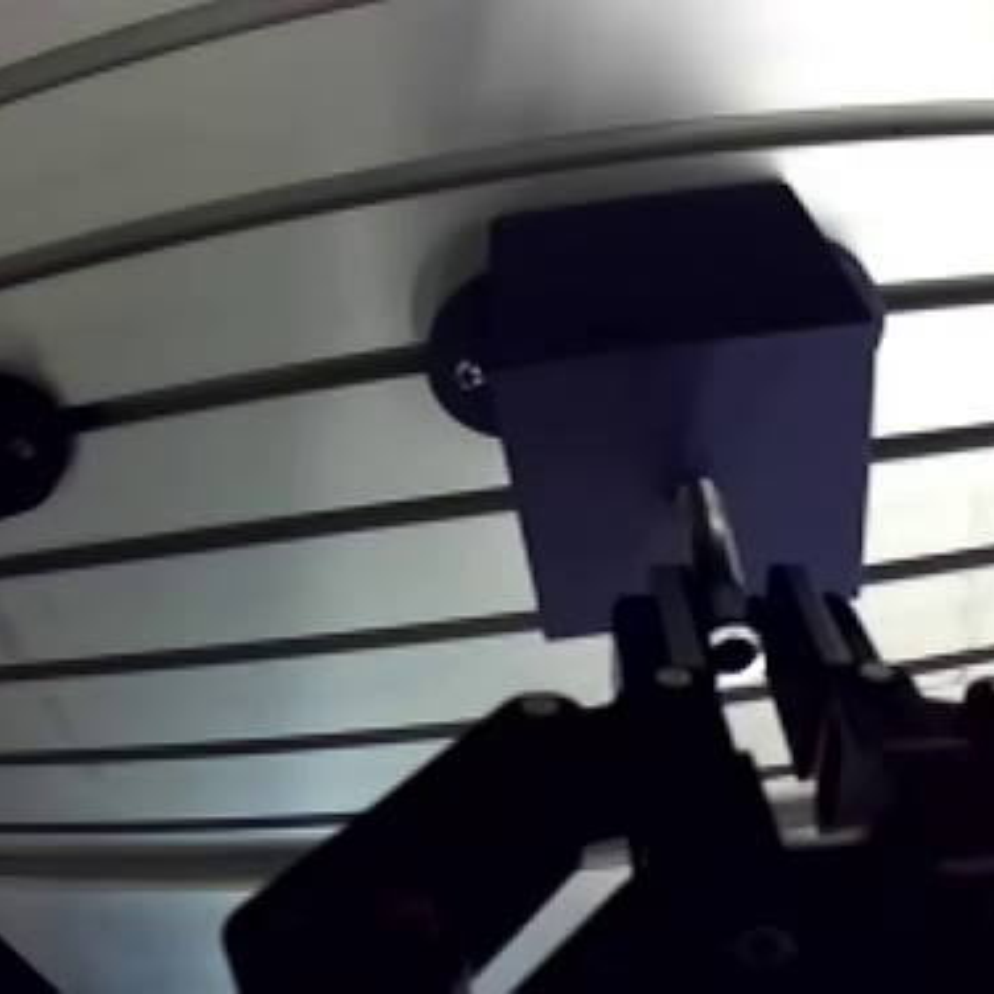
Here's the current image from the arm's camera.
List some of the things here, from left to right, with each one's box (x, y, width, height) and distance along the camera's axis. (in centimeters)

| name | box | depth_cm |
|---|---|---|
| black plastic part | [426, 275, 71, 161] | 25.8 |
| dark blue box | [478, 182, 402, 455] | 18.8 |

